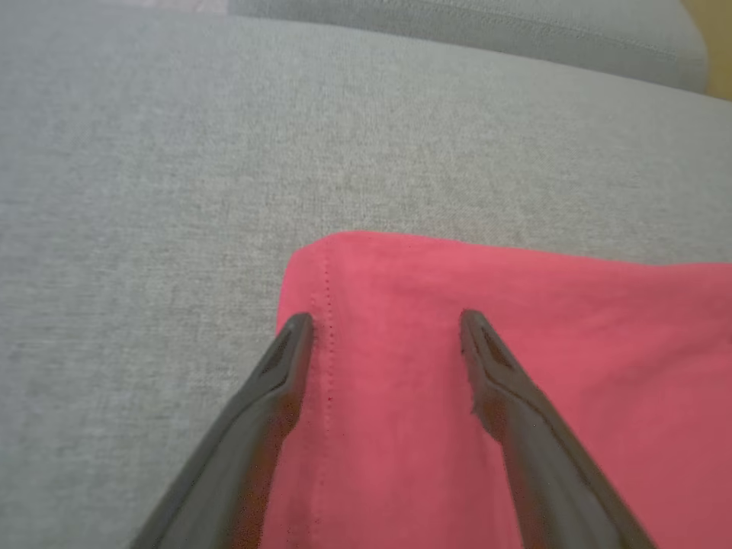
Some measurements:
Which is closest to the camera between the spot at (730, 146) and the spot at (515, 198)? the spot at (515, 198)
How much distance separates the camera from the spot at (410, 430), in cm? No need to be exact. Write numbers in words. nine centimetres
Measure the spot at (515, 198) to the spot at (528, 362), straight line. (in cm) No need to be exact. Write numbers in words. eight centimetres
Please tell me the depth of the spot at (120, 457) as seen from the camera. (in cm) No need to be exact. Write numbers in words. nine centimetres
